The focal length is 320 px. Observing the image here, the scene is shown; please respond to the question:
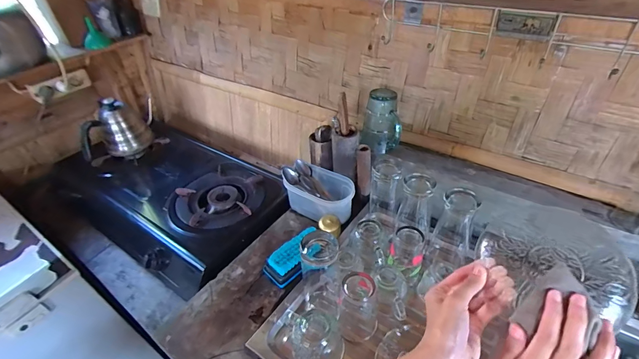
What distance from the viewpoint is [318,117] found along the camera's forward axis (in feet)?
2.812

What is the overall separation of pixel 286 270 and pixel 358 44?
50.5 cm

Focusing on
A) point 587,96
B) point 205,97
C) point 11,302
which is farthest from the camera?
point 205,97

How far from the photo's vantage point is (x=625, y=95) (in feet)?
1.636

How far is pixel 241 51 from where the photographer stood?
0.923 m

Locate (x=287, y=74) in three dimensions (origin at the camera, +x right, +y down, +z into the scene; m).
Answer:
(-0.088, -0.286, 0.873)

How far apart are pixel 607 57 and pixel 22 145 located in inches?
59.66

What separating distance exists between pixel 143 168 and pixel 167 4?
0.538 metres

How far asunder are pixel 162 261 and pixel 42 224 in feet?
1.829

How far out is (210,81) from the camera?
108.7 centimetres

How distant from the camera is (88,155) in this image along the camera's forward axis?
0.919 meters

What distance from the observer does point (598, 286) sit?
1.008 feet

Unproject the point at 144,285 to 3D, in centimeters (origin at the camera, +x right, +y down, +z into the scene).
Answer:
(-41.3, 25.2, 75.6)

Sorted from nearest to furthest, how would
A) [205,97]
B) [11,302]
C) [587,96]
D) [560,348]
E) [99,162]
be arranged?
1. [560,348]
2. [587,96]
3. [11,302]
4. [99,162]
5. [205,97]

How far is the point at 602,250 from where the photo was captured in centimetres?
32.0

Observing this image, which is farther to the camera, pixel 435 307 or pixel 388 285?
pixel 388 285

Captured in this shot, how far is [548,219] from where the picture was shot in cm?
34.3

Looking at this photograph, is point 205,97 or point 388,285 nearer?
point 388,285

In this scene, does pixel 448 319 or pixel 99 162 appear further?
pixel 99 162

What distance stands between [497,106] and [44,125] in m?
1.375

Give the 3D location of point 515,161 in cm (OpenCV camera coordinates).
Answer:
(38.7, -3.5, 63.1)

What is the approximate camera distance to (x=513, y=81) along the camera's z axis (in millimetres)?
580

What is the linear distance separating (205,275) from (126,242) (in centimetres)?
30.8
